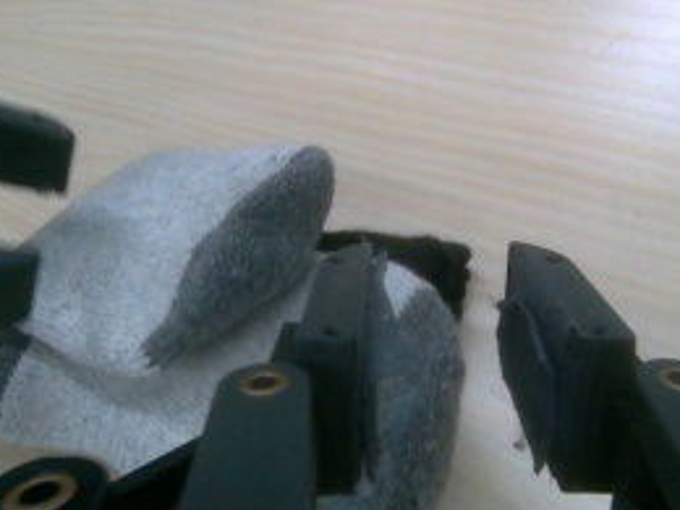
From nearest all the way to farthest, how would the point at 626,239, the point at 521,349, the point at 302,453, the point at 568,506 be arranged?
the point at 302,453 → the point at 521,349 → the point at 568,506 → the point at 626,239

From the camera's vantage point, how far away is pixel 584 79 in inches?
9.77

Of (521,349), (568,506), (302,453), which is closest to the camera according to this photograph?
(302,453)

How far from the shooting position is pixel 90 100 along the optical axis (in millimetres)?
350

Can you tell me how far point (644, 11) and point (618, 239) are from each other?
0.13m

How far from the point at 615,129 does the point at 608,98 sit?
18 millimetres

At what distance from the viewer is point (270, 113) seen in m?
0.30

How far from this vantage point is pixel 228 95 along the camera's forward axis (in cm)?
31.5

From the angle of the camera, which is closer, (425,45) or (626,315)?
(626,315)

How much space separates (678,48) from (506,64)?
76 millimetres

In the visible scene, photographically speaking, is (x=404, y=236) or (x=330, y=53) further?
(x=330, y=53)

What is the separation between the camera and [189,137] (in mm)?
307

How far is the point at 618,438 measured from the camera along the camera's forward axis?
7.1cm

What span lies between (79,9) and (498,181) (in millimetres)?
341

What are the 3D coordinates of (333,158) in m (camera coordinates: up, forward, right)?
(0.045, 0.268, -0.002)

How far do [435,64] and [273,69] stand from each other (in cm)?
9.2

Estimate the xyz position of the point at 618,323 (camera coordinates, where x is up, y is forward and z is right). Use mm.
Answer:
(-9, 74, 38)

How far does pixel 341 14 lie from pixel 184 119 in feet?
0.35

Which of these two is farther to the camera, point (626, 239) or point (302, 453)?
point (626, 239)

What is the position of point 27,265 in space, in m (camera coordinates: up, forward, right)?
(-0.002, 0.137, -0.071)

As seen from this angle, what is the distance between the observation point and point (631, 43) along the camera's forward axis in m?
0.25

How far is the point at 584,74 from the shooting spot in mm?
249

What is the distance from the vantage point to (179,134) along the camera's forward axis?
310mm
